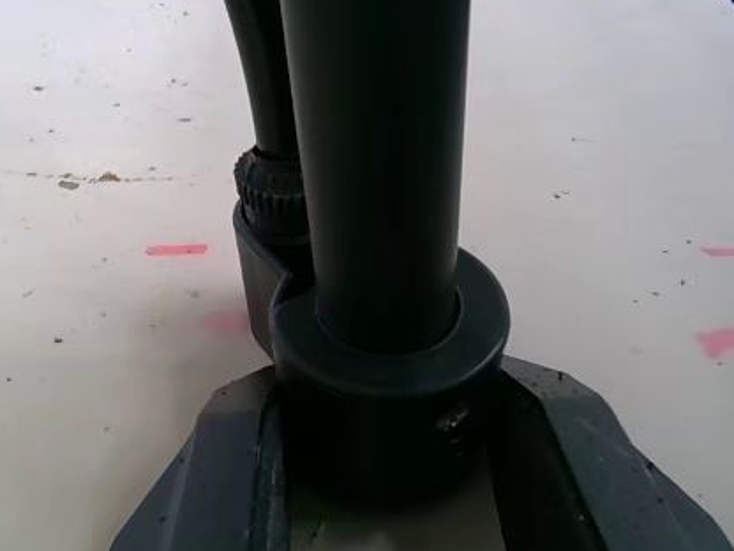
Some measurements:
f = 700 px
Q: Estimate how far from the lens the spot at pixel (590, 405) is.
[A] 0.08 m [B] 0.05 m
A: [A]
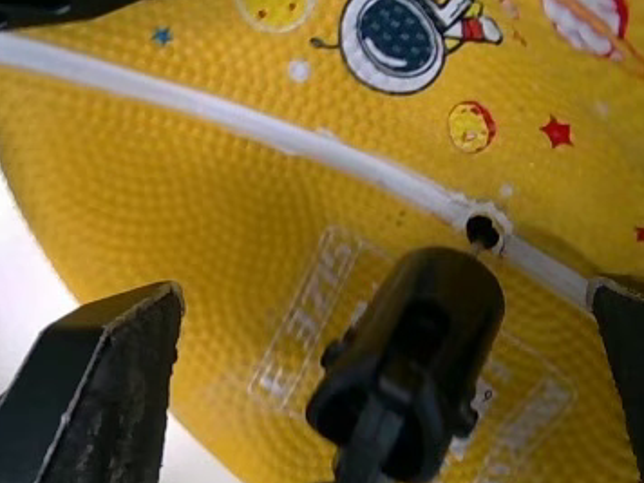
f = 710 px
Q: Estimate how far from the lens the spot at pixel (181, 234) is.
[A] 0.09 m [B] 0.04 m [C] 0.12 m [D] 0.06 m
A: [C]
